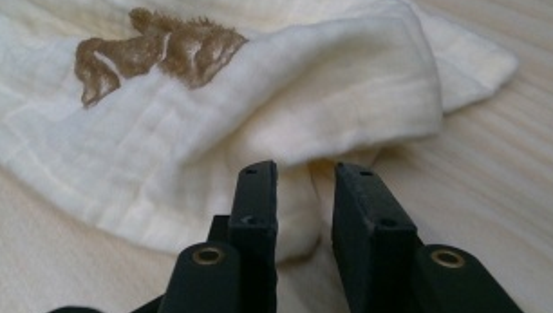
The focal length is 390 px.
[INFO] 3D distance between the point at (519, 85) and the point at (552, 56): 0.8 inches.
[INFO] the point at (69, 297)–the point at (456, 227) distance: 4.6 inches.
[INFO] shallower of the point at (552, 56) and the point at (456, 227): The point at (456, 227).
